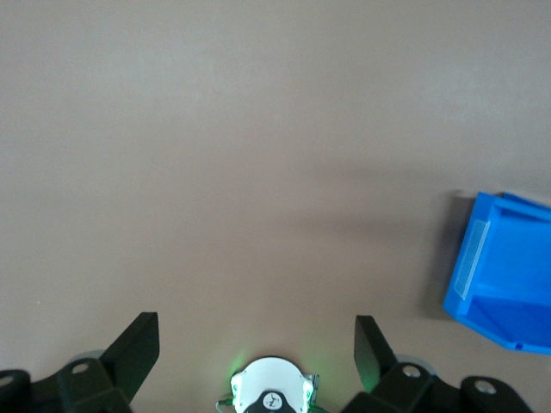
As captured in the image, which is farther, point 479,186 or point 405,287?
point 405,287

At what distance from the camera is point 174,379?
765 mm

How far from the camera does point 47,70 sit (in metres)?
0.594

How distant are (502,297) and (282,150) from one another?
54.3 centimetres

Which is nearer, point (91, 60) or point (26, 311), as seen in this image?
point (91, 60)

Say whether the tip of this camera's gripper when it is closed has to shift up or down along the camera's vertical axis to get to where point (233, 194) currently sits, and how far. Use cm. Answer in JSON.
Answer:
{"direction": "up", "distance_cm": 9.3}

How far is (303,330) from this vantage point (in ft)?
2.362

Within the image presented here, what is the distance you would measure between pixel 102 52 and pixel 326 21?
395 mm

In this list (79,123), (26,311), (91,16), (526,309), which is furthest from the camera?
(26,311)

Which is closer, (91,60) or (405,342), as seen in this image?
(91,60)

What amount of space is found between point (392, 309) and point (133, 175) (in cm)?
59.0

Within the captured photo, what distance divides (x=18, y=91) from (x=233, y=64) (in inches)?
15.72

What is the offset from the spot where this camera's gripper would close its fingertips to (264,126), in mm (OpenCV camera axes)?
(-14, -216, 445)

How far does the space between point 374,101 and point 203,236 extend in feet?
1.351

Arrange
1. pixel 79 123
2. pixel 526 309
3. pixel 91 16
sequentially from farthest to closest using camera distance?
1. pixel 526 309
2. pixel 79 123
3. pixel 91 16

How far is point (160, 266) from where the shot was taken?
0.690 meters

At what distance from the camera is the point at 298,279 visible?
2.257 ft

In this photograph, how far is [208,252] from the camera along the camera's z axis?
26.72 inches

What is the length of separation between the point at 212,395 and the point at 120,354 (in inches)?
30.19

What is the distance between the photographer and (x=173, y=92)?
59.8 cm

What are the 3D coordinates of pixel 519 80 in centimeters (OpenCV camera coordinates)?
(41.9, -22.5, 57.4)

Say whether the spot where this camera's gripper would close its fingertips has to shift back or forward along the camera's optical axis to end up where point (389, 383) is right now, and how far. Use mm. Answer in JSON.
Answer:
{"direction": "back", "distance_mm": 64}

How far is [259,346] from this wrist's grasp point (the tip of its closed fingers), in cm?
61.8

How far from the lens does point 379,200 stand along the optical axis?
2.096 ft

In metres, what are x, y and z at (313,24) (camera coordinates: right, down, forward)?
(0.060, -0.315, 0.562)

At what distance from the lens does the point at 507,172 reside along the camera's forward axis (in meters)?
0.616

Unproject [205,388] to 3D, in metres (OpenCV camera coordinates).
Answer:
(-0.169, 0.414, 0.769)
